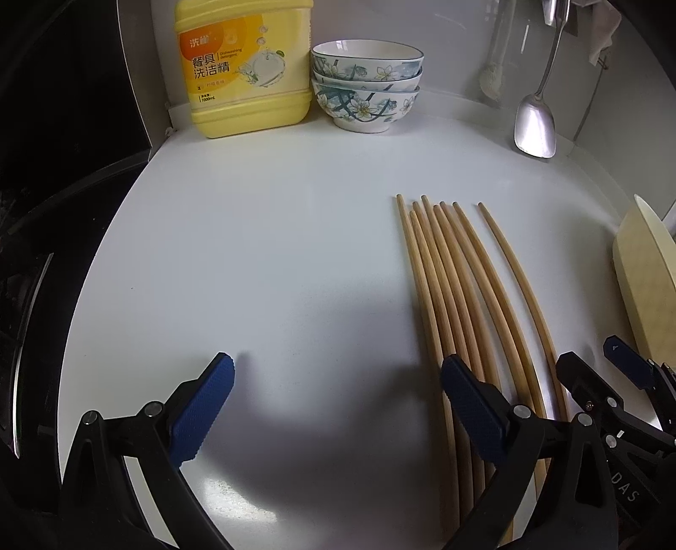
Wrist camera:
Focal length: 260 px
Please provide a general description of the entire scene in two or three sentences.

The photograph shows a glossy white surface, viewed from above the dark jaws of a gripper with blue pads. Several long, light-brown sticks lie side by side on the surface, while a yellow container with Chinese lettering and a stack of floral-patterned bowls stand towards the back. A shiny metal utensil is visible at the upper right, and part of a cream-coloured object appears at the right edge.

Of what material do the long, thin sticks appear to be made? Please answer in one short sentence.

The sticks appear to be made of wood or bamboo.

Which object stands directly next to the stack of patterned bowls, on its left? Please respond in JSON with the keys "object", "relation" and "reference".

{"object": "yellow container", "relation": "next to, on the left", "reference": "stack of patterned bowls"}

Report the depth value at pixel (456,461). Use a full sentence.

The z-distance from the camera to pixel (456,461) is 9.3 cm.

